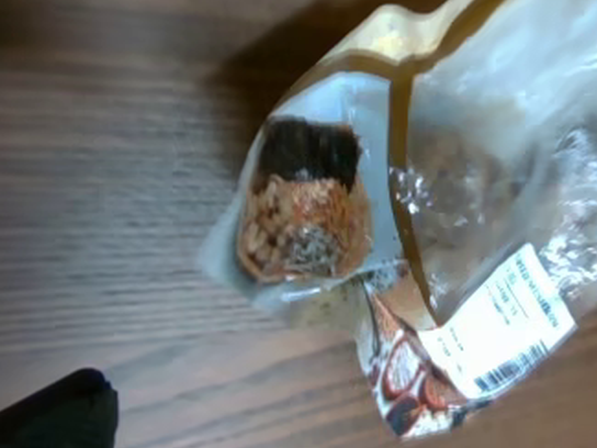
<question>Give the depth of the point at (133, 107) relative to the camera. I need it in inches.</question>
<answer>5.1 in.</answer>
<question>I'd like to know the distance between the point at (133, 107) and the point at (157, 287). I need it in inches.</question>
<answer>1.9 in.</answer>
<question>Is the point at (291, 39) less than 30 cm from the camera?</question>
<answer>Yes.</answer>
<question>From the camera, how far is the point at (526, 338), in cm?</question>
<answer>15.1 cm.</answer>
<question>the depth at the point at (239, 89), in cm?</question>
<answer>13.3 cm.</answer>
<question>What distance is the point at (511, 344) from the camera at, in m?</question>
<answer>0.150 m.</answer>
